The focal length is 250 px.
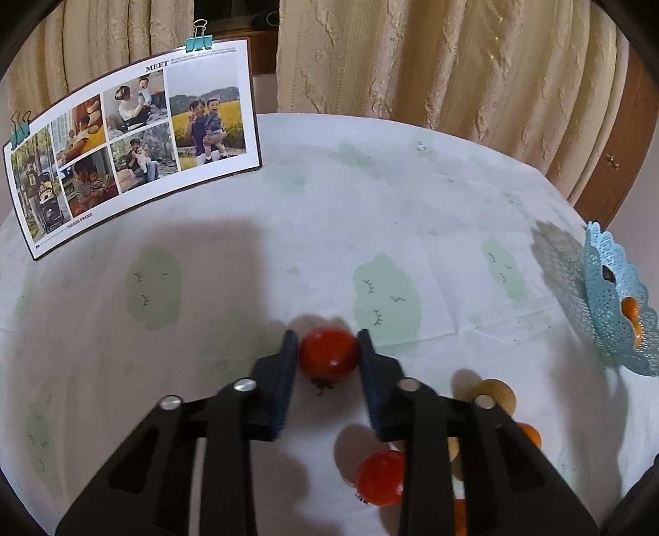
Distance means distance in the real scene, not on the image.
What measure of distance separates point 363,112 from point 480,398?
533 mm

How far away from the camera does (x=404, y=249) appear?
0.603 feet

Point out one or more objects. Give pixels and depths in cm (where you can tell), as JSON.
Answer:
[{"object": "basket", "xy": [605, 288]}, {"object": "tan fruit", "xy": [494, 393]}, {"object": "orange", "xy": [531, 435]}, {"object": "photo board", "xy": [132, 144], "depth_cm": 15.9}, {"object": "red round fruit", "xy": [329, 354], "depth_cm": 11.0}]

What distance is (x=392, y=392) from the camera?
3.02 inches

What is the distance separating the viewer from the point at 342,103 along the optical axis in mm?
465

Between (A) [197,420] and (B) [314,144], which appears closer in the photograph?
(A) [197,420]

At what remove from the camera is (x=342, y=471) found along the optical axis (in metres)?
0.09

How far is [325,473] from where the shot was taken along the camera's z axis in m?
0.09

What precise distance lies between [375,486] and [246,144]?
0.28 metres

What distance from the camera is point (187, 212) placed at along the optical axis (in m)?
0.19

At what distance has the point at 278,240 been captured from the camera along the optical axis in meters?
0.18

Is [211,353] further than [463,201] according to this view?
No

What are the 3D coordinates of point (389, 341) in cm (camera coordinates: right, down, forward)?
(3.6, 3.9, 13.7)

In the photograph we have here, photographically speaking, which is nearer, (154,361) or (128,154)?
(154,361)

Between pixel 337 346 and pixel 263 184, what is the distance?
17.0 centimetres

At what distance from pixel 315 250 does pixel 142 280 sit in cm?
12.7

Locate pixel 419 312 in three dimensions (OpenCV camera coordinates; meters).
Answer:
(0.058, 0.025, 0.151)

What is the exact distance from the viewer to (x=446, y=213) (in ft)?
0.73
